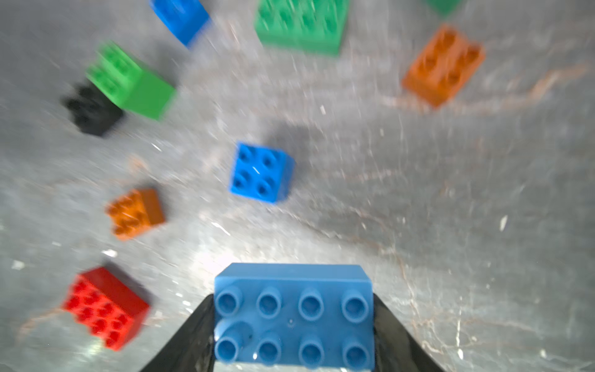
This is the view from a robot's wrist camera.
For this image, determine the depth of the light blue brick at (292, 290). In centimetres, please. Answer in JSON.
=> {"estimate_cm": 8.2}
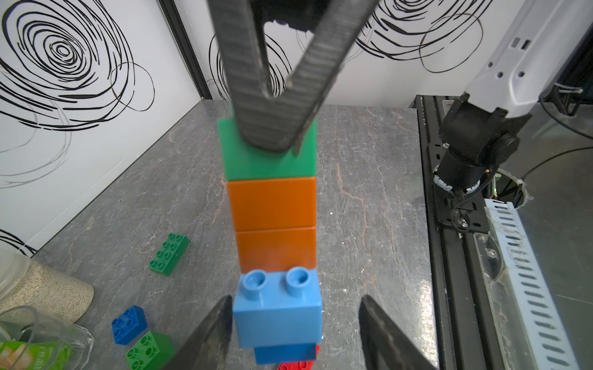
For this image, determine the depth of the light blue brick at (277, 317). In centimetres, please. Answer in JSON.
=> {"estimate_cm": 7.4}
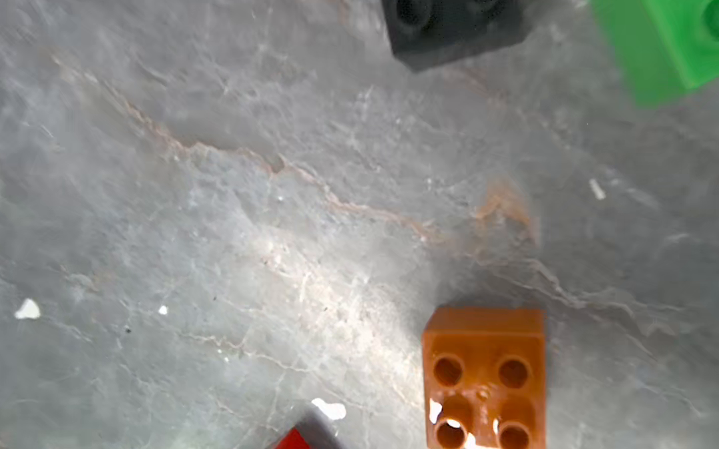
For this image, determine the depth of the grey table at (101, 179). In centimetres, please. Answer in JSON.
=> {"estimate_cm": 16.8}
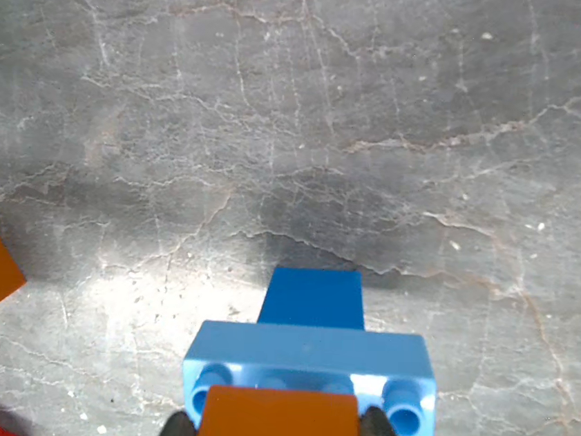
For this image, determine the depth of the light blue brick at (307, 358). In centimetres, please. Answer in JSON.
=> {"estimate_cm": 12.3}
